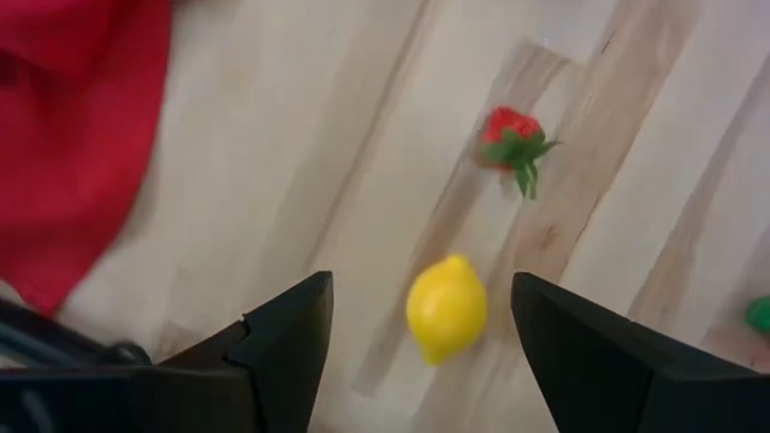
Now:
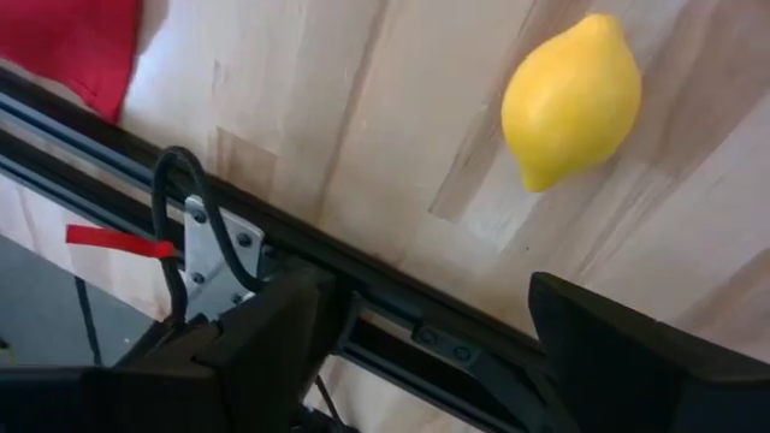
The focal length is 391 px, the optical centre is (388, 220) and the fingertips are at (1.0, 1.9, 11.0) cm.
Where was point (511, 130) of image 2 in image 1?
[413, 323]
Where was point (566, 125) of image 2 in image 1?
[446, 319]
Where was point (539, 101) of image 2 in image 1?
[429, 305]
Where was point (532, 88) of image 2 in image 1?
[424, 297]
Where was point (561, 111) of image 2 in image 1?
[442, 311]
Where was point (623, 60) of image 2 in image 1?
[473, 280]
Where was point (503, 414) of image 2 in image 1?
out of view
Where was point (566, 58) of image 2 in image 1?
[441, 279]
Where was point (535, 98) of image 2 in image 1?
[426, 303]
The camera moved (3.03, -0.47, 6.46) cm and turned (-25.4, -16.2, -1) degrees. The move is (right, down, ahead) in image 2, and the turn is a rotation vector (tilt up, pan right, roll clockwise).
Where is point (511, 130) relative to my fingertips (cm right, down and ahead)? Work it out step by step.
Match in image 1: (413, 323)
Lens distortion: small
Without the rotation = (413, 323) rotated by (25.4, 16.2, 1) degrees = (529, 148)
Parallax in x = 529 - 511 = 18 px
Pixels from centre = 529 - 388 = 141 px
Depth = (focal length * move right - pixels from centre * move ahead) / parallax = (391 * 3.03 - 141 * 6.46) / 18 = (1184.73 - 910.86) / 18 = 273.87 / 18 = 15.2 cm
Right of the camera = (x - centre x) * depth / focal length = (511 - 388) * 15.2 / 391 = 4.8 cm
Down from the camera = (y - centre y) * depth / focal length = (130 - 220) * 15.2 / 391 = -3.5 cm
From the fingertips = (right, down, depth) - fingertips = (4.8, -3.5, 15.2) - (1.0, 1.9, 11.0) = (3.8, -5.4, 4.2) cm
Would the fingertips close on that exact spot? no
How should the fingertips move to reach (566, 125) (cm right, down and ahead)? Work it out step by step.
Match in image 1: (446, 319)
Lens distortion: small, but the shift is too small to rely on once the turn is undone
Depth ~ 14.4 cm
Right of the camera = (x - centre x) * depth / focal length = (566 - 388) * 14.4 / 391 = 6.6 cm
Down from the camera = (y - centre y) * depth / focal length = (125 - 220) * 14.4 / 391 = -3.5 cm
From the fingertips = (right, down, depth) - fingertips = (6.6, -3.5, 14.4) - (1.0, 1.9, 11.0) = (5.6, -5.4, 3.4) cm
Would the fingertips close on that exact spot? no
